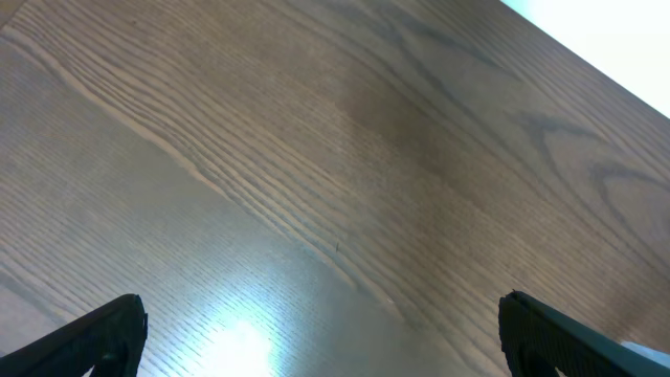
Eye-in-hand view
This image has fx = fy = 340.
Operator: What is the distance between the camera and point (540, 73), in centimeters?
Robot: Around 37.7 cm.
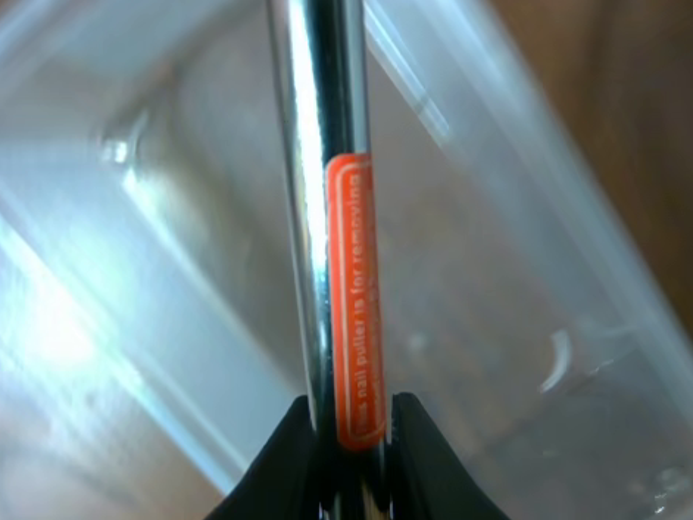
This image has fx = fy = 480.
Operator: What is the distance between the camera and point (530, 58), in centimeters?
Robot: Around 25.5 cm.
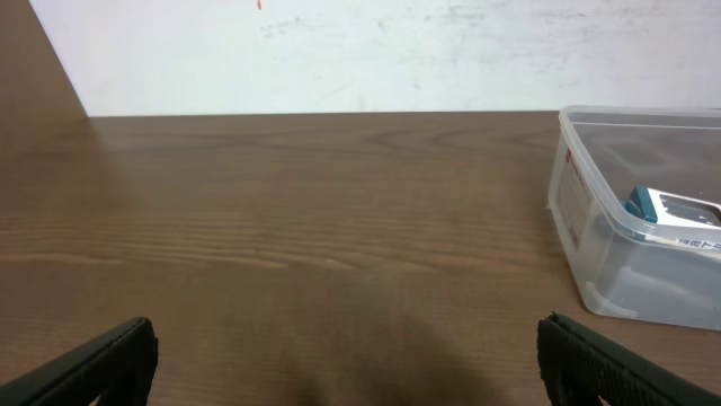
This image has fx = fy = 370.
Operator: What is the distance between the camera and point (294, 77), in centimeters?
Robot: Around 58.0 cm.
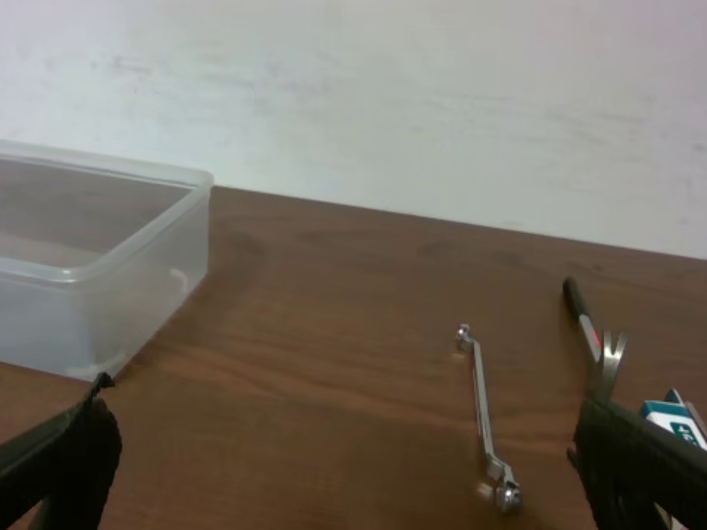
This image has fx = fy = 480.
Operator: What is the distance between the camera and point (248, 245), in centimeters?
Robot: Around 51.5 cm.
